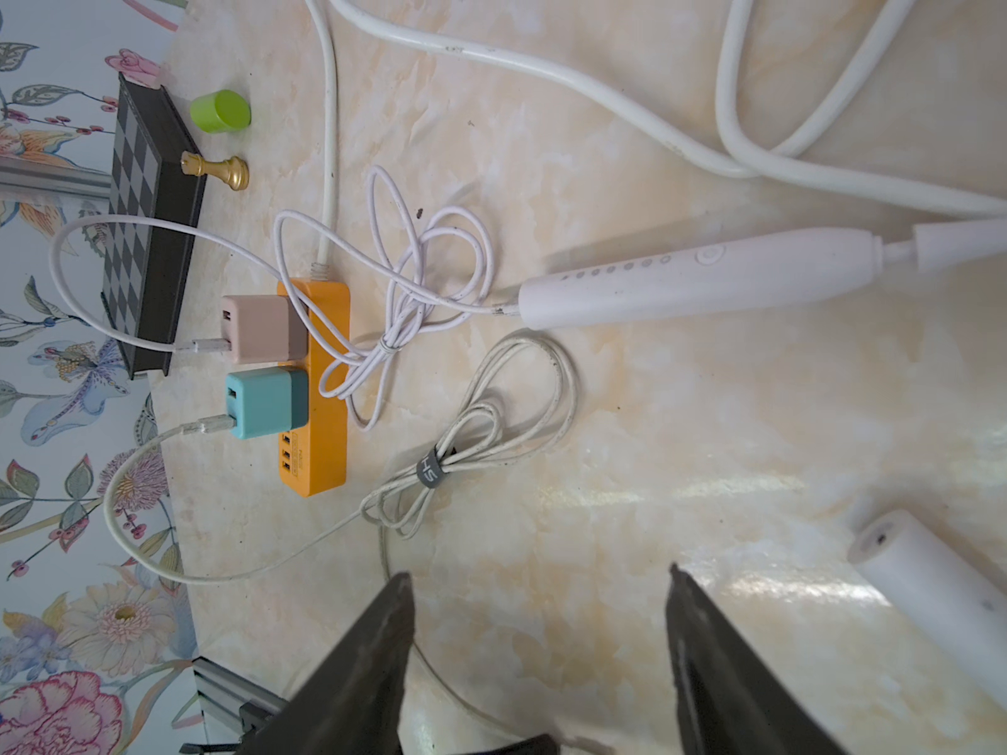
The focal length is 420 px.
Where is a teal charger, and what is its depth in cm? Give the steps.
Location: (266, 394)
Endpoints: (262, 368), (273, 433)
Size in the image = √((273 - 262)² + (433 - 368)²) = 66 px
Physical size ≈ 4.3 cm
Distance = focal length × physical size / size in the image = 420 × 4.3 / 66 = 27.4 cm
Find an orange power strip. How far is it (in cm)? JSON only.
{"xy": [312, 449], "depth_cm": 32.1}
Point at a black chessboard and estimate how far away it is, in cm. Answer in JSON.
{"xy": [148, 253], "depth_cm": 47.4}
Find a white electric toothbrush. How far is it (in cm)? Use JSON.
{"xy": [803, 265], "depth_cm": 13.9}
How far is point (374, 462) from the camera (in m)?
0.324
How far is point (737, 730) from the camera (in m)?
0.068
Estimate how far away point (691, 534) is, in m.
0.189
